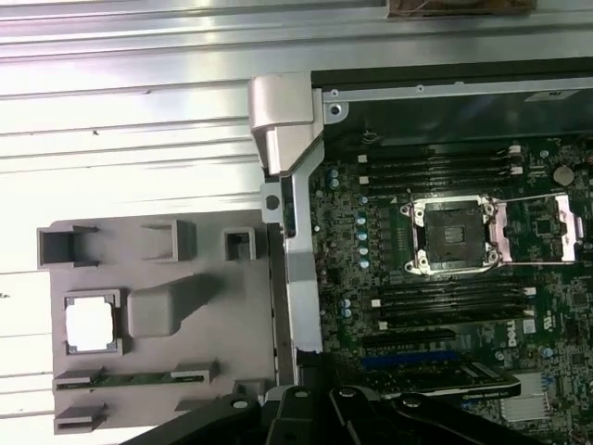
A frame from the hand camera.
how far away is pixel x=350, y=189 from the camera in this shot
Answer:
36 centimetres
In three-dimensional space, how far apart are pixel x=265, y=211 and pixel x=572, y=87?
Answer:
20 centimetres
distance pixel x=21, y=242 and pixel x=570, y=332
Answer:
56 centimetres
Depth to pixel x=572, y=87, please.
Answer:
22 centimetres
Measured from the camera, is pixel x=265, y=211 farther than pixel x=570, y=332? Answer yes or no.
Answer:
no
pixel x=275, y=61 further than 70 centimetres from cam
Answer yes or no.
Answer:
no
